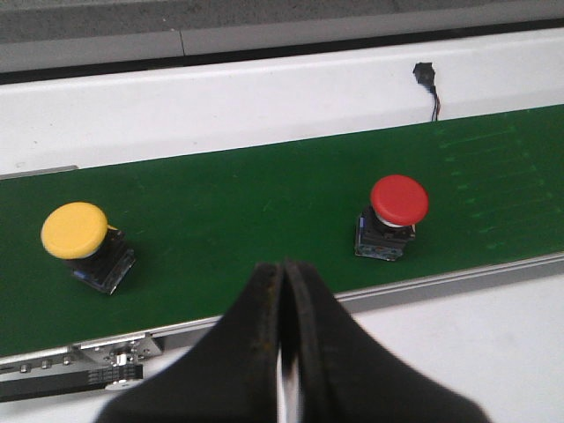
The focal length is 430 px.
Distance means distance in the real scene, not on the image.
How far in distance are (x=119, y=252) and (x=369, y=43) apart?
0.413 meters

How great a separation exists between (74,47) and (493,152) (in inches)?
17.68

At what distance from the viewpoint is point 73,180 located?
364mm

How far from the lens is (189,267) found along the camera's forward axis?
333 mm

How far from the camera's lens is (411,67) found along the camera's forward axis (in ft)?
1.790

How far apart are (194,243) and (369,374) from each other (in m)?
0.289

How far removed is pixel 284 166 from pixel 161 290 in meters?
0.146

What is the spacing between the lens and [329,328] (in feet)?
0.267

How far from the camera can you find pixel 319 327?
0.082 meters

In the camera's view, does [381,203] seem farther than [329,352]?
Yes

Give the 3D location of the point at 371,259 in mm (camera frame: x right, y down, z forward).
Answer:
(70, 53, 342)

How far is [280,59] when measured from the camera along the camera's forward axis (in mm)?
542

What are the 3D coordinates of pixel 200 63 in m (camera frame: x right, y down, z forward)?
(-0.102, -0.159, 0.536)

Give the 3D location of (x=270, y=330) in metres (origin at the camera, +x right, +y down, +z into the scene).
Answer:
(-0.002, 0.026, 0.081)

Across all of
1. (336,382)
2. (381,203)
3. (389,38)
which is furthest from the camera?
(389,38)

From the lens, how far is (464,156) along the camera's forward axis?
395 mm

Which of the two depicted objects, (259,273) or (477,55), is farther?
(477,55)

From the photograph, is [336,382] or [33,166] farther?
[33,166]

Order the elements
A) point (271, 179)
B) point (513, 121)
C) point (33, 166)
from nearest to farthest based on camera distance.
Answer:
point (271, 179) → point (513, 121) → point (33, 166)

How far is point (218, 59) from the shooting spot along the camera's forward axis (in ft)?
1.757

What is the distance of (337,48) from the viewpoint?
1.817ft

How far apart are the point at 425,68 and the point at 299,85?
0.155m

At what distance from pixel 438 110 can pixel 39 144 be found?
17.45 inches
